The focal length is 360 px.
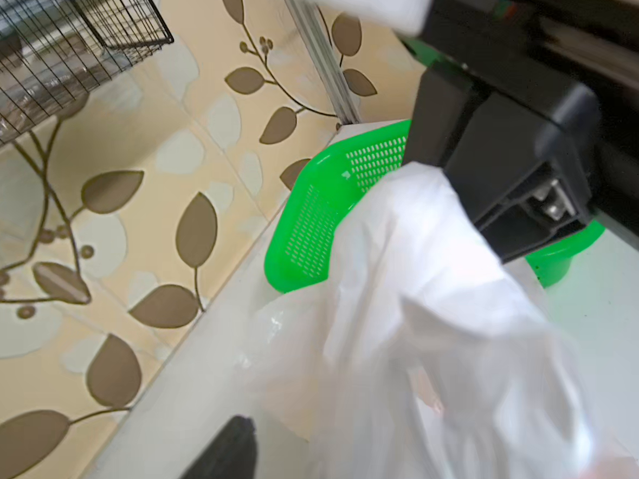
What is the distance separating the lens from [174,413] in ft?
1.686

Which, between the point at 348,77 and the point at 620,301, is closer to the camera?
the point at 620,301

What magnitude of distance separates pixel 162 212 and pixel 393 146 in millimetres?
364

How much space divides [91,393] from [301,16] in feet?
2.291

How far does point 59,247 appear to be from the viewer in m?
0.507

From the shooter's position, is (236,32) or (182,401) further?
(236,32)

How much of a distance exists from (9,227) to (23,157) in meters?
0.078

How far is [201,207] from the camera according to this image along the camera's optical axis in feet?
2.080

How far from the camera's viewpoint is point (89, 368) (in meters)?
0.543

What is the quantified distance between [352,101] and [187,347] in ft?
1.944

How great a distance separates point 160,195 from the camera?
23.05 inches

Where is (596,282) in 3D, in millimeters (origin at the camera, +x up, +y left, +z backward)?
(-41, -284, -334)

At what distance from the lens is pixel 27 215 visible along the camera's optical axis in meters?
0.484

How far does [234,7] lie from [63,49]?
279 mm

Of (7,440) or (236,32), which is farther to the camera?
(236,32)

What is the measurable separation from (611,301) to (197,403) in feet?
1.630

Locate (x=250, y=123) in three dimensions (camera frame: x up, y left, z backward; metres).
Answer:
(0.200, 0.121, -0.687)

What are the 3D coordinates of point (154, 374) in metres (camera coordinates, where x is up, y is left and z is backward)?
(-0.193, 0.246, -0.601)

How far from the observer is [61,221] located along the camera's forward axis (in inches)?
19.95

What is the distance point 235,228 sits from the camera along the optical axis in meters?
0.681

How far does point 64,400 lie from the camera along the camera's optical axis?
52.7 cm

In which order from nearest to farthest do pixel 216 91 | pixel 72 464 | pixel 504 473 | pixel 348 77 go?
1. pixel 504 473
2. pixel 72 464
3. pixel 216 91
4. pixel 348 77

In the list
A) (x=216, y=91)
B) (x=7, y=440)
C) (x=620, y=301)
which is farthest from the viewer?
(x=216, y=91)
